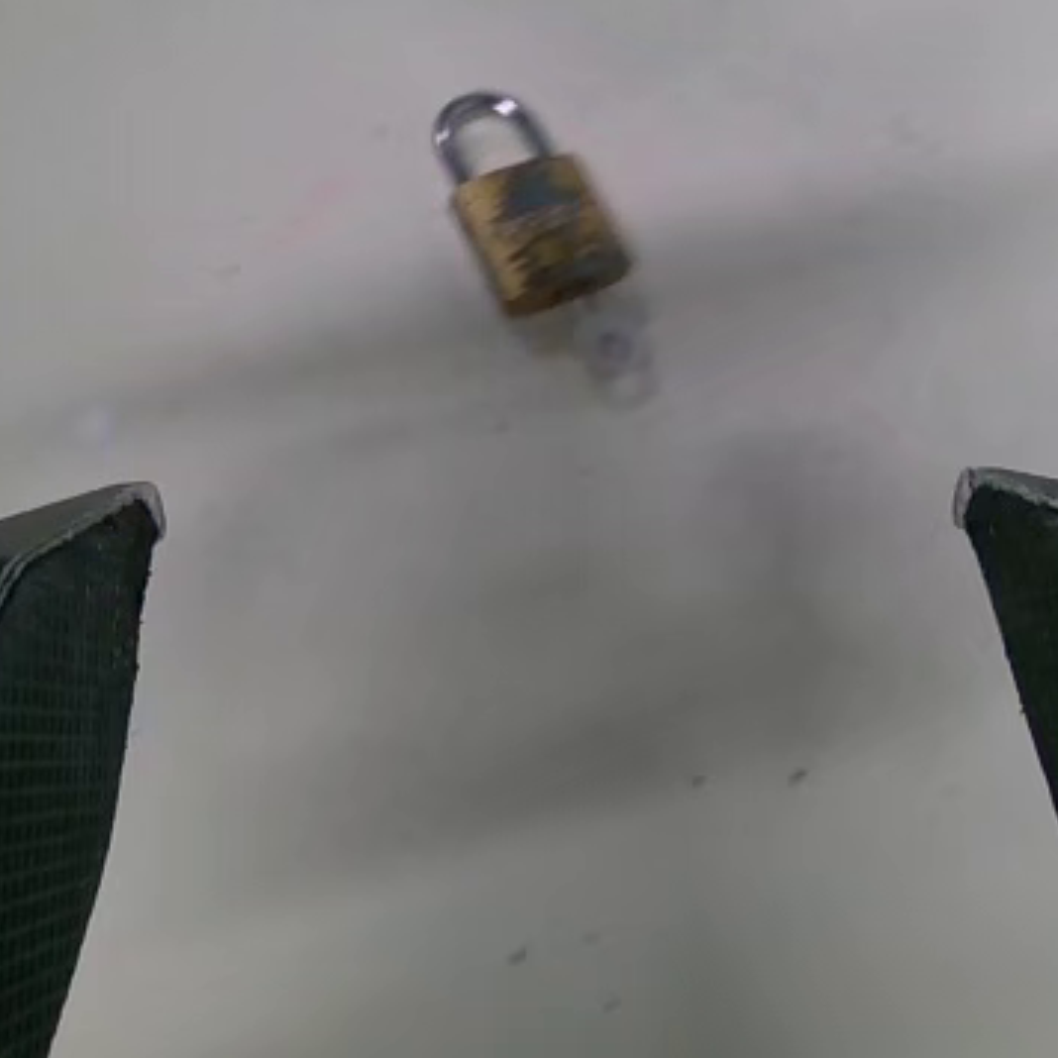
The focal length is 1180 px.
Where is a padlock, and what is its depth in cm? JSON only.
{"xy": [542, 233], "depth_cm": 18.7}
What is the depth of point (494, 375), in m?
0.187
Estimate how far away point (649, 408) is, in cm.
18.7
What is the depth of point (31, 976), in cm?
7.1
